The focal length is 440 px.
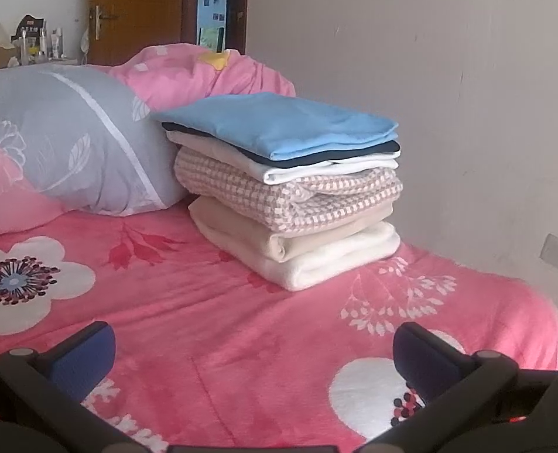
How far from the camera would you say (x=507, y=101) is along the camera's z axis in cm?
117.1

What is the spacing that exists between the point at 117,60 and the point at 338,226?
2115mm

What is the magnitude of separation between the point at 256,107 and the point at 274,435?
0.426m

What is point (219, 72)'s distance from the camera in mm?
820

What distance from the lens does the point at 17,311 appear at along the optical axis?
0.484 m

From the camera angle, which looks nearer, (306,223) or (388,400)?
(388,400)

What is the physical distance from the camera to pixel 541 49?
40.57 inches

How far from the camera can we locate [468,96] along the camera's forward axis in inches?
50.24

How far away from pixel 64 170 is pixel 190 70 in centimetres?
32.3

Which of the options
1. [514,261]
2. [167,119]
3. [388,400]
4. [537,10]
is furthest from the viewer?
[514,261]

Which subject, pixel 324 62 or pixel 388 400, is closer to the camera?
pixel 388 400

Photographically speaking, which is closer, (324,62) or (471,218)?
(471,218)

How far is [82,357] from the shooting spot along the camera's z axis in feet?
0.352

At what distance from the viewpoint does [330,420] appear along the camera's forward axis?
378mm

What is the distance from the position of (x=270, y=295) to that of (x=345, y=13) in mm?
1401

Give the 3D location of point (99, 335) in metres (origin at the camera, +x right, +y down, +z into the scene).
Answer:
(-0.052, 0.032, 0.117)

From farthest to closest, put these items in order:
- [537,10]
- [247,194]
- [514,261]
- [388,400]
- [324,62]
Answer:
[324,62] → [514,261] → [537,10] → [247,194] → [388,400]

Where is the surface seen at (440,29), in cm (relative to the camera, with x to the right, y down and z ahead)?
(54.4, -65.2, 128.5)

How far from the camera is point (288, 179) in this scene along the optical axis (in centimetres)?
49.6

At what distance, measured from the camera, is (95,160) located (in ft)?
2.112

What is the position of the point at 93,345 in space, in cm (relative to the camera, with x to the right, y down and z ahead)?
(-5.2, 3.4, 11.3)

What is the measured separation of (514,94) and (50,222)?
4.163 ft

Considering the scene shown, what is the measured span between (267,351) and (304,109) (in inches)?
13.44
